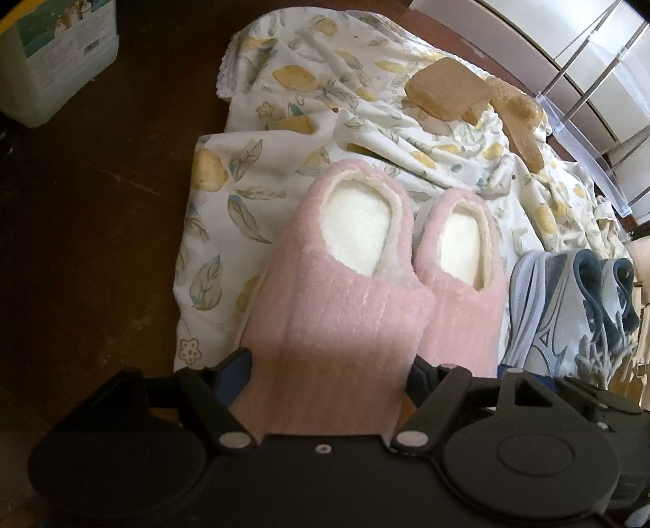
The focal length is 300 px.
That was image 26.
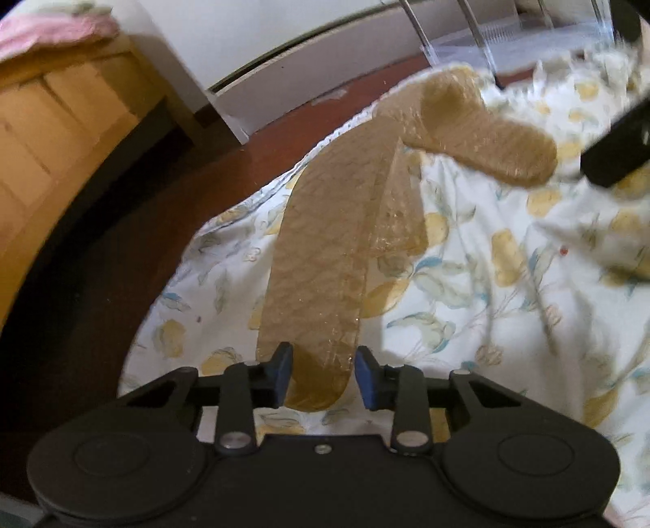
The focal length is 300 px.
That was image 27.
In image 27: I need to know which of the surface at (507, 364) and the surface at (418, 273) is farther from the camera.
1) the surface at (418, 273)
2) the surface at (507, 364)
1)
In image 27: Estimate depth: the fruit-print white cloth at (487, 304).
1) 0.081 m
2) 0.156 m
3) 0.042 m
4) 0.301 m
2)
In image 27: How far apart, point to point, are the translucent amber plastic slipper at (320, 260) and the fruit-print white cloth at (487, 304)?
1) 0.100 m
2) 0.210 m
1)
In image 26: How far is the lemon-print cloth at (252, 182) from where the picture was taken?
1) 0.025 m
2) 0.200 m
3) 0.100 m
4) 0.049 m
2)
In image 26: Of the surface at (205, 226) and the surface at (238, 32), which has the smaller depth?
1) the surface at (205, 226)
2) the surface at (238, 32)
1)
